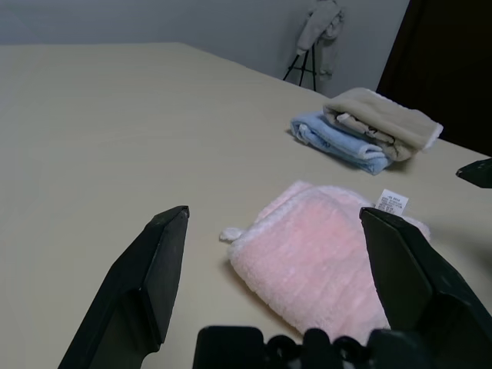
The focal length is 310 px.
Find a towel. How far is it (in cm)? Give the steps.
Pixel: (409, 126)
Edges: (337, 96), (436, 137)
Size in pixels = sqrt((436 - 337)^2 + (137 - 96)^2) = 107 px
Actual size ≈ 16.1 cm
Depth = focal length * actual size / size in pixels = 310 * 16.1 / 107 = 46.6 cm
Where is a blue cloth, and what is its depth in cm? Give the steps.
Pixel: (311, 127)
Edges: (296, 117), (382, 169)
Size in pixels = sqrt((382 - 296)^2 + (169 - 117)^2) = 100 px
Actual size ≈ 16.0 cm
Depth = focal length * actual size / size in pixels = 310 * 16.0 / 100 = 49.6 cm
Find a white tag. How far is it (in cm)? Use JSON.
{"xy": [392, 203], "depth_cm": 30.3}
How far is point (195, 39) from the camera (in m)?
1.425
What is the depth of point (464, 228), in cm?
37.4
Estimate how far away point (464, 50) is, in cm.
158.6
